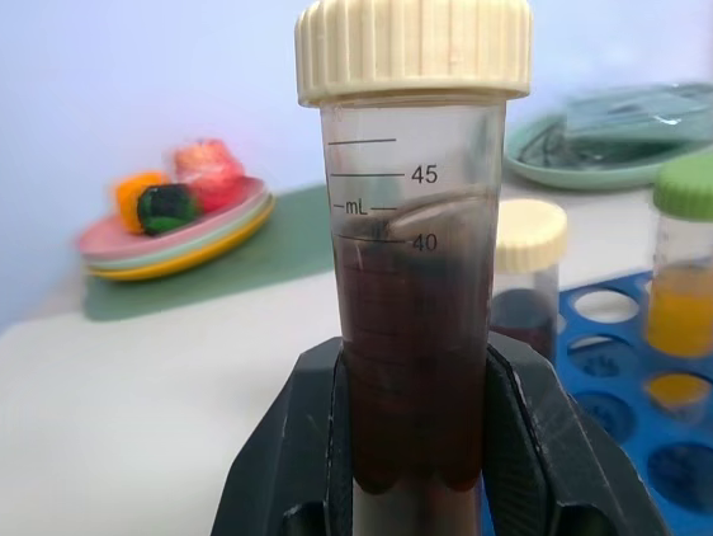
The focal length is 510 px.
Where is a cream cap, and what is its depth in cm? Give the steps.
Location: (359, 47)
Opposite edges: (296, 53), (529, 53)
Apparent span = 529 - 296 = 233 px
Physical span ≈ 3.1 cm
Depth = focal length · physical span / apparent span = 510 · 3.1 / 233 = 6.8 cm
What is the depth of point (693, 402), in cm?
18.4
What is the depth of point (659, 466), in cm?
16.7
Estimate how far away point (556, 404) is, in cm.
6.8
